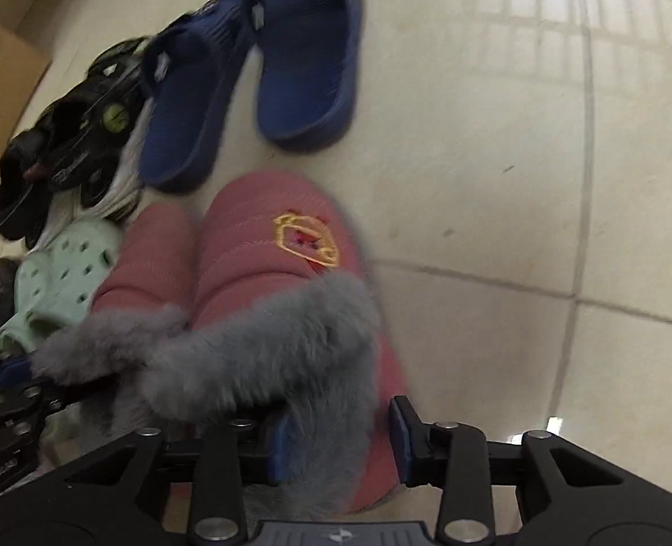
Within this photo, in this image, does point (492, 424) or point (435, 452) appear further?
point (492, 424)

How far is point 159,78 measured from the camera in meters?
0.32

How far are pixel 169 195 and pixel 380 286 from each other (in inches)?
7.26

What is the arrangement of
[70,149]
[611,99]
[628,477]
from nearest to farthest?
[628,477] < [611,99] < [70,149]

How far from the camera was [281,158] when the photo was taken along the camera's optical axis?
0.28 metres

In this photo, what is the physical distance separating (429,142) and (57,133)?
30.1cm

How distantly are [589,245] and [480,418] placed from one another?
0.11m

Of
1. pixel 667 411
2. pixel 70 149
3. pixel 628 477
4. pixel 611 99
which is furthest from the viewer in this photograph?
pixel 70 149

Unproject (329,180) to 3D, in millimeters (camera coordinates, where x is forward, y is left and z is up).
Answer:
(266, 4, 59)

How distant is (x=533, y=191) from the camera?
0.713ft

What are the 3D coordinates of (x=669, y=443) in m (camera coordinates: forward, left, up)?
(0.159, -0.177, -0.087)

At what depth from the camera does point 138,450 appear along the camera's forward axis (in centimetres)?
7.7

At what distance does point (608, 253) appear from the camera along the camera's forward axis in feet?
0.64

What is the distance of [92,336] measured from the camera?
168 mm

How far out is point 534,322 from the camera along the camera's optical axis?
7.99 inches

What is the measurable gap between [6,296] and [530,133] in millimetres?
477

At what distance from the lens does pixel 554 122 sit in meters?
0.22

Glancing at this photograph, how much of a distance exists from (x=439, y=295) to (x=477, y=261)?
0.03 m

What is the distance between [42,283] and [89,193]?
8.7 cm

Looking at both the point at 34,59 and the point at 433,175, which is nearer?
the point at 433,175

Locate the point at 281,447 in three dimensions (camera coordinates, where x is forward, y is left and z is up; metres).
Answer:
(0.091, 0.013, -0.040)

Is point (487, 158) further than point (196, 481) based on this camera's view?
Yes

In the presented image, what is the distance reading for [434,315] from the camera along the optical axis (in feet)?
0.73
